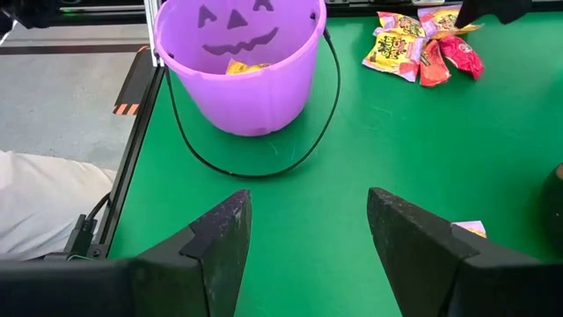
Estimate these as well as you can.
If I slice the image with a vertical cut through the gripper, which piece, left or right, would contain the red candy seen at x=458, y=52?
right
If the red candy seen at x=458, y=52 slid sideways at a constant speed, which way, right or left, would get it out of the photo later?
left
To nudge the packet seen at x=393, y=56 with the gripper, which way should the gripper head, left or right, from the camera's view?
right
